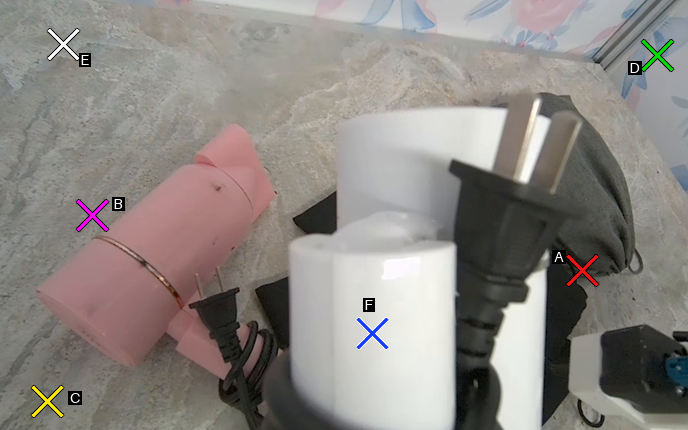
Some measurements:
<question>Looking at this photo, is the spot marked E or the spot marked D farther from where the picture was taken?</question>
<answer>The spot marked D</answer>
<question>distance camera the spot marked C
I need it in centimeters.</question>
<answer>About 24.9 cm</answer>
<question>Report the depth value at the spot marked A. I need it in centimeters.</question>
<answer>About 42.8 cm</answer>
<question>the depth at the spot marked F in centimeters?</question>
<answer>About 6.3 cm</answer>
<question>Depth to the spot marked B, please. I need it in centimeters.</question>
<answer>About 30.4 cm</answer>
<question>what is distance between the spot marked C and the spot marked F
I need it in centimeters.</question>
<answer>About 27.1 cm</answer>
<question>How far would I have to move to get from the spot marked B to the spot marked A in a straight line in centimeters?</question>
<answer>About 47.8 cm</answer>
